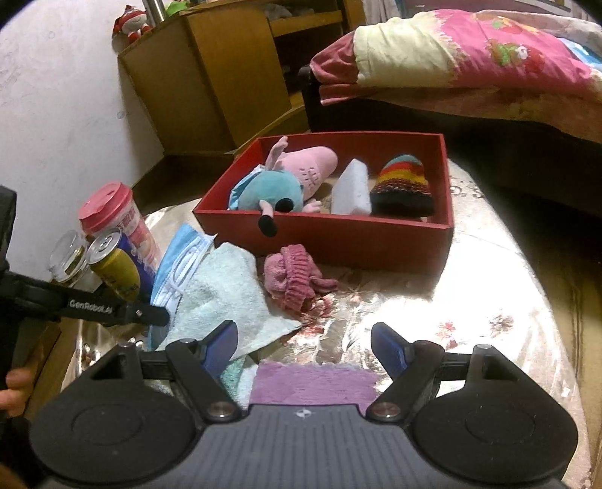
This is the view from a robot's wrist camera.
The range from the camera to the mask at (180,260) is 0.256 m.
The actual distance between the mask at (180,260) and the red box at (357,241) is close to 0.172 m.
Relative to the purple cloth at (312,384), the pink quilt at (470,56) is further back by 0.076 m.
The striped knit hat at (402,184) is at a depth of 0.283 m.
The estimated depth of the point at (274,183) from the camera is 0.296 m.
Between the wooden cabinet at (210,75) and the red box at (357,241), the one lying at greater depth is the wooden cabinet.
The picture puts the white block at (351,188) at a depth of 0.299 m.
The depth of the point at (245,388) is 0.228 m.
